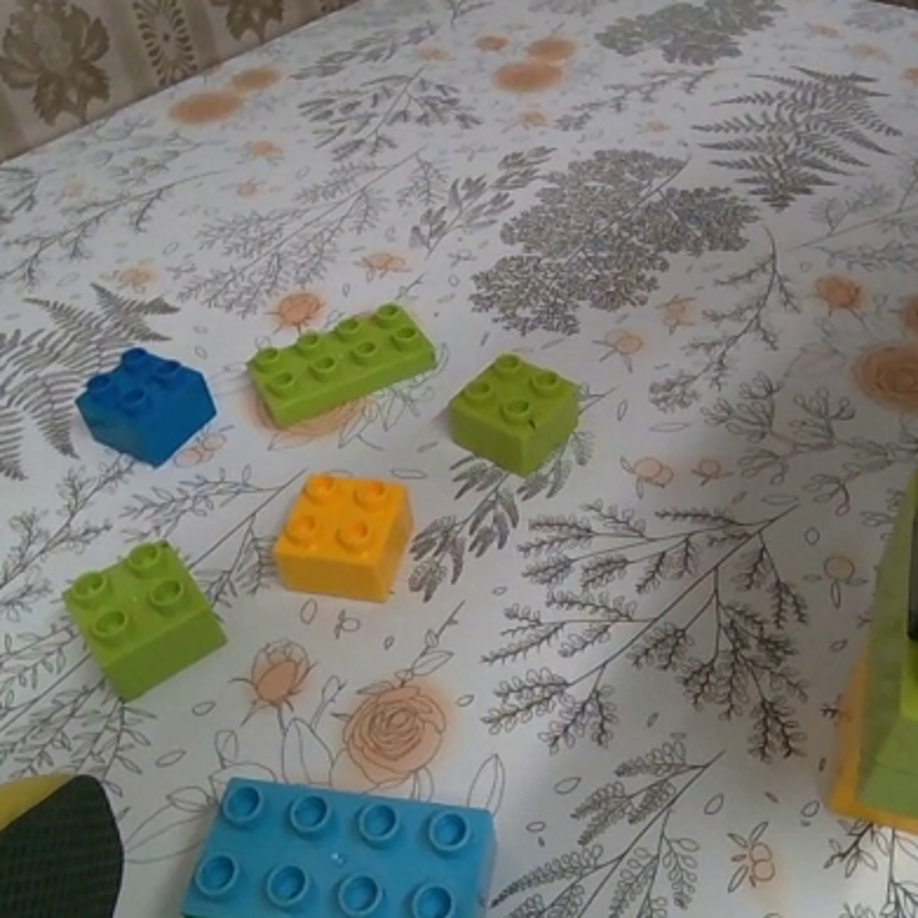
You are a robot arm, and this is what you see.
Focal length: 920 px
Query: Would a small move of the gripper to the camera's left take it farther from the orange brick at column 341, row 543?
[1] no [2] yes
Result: 1
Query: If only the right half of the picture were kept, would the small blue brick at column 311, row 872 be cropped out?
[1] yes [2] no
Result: 1
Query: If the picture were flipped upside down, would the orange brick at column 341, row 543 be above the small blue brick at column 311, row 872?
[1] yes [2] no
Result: 2
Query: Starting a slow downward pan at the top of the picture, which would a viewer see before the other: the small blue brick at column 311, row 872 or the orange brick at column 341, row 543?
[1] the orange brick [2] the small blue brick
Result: 1
